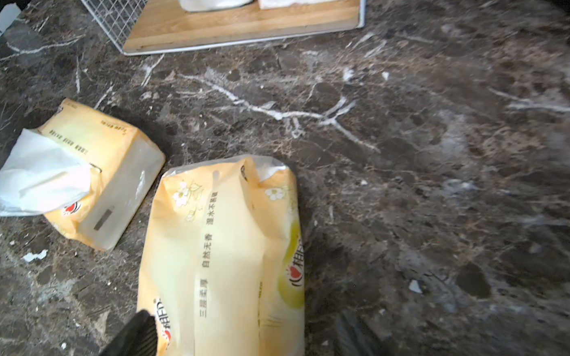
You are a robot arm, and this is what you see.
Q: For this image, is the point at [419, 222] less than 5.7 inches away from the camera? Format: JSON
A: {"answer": false}
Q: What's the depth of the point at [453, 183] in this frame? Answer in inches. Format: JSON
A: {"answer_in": 7.9}
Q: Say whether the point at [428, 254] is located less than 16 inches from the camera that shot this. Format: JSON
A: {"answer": true}
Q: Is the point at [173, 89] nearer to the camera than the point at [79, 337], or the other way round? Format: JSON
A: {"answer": "point at [79, 337]"}
